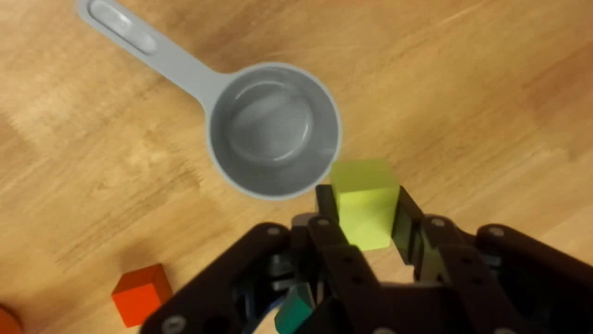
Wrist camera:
Before I go further, how long is the green block at (365,184)?
[A] 4.2 centimetres
[B] 6.8 centimetres
Answer:
A
Set the gripper width for the green block at (365,184): how wide is it?
[A] 2.8 centimetres
[B] 4.7 centimetres
Answer:
A
How do the green block at (365,184) and the orange block at (142,291) compare, which is closer to the camera?
[A] the green block
[B] the orange block
Answer:
A
How long would a straight line from the orange block at (142,291) to the green block at (365,184) be?
[A] 44.2 centimetres
[B] 20.5 centimetres
[C] 205.0 centimetres
[D] 95.2 centimetres
Answer:
B
